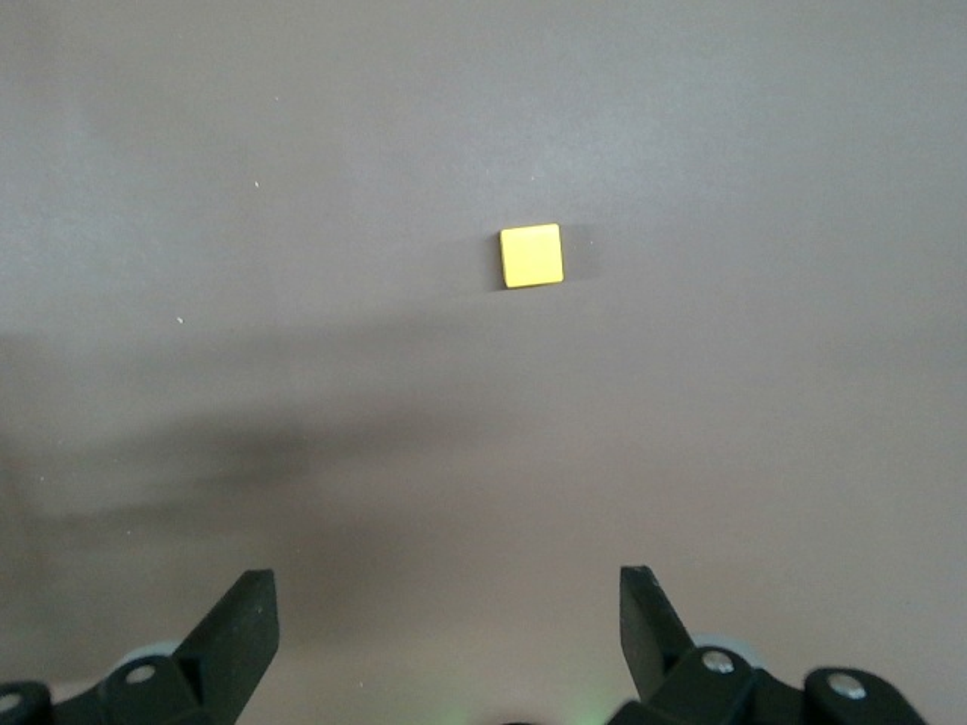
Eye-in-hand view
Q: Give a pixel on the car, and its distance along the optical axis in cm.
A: not in this picture
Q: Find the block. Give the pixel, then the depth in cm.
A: [529, 254], 54.1cm
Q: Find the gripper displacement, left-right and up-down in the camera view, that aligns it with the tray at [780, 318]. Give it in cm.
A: no tray in this image
